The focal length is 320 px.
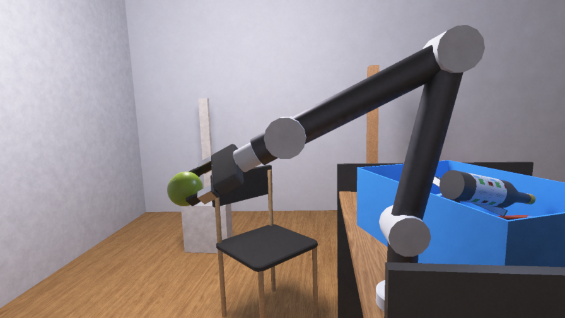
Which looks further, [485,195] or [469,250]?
[485,195]

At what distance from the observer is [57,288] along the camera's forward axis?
2253mm

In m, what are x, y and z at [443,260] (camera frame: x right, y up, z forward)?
(0.389, -0.245, 0.773)

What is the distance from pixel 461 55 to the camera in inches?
22.97

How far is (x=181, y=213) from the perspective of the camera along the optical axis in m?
2.70

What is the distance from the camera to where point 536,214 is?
943 millimetres

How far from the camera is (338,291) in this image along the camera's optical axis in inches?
70.15

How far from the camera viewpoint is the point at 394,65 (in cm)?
62.5

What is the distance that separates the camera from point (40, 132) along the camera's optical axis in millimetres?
2370

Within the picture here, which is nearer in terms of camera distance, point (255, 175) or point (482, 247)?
point (482, 247)

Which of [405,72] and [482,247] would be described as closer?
[405,72]

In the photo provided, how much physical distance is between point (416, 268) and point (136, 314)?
202.4 centimetres

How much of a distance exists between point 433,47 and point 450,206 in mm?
361

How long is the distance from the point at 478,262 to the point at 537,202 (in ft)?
1.43

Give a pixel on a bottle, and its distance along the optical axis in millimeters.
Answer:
[481, 190], 802 millimeters

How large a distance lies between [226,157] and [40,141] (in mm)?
2366

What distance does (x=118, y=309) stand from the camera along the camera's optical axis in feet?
6.51

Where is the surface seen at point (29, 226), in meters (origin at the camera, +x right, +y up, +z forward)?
(-1.790, -0.476, 2.267)
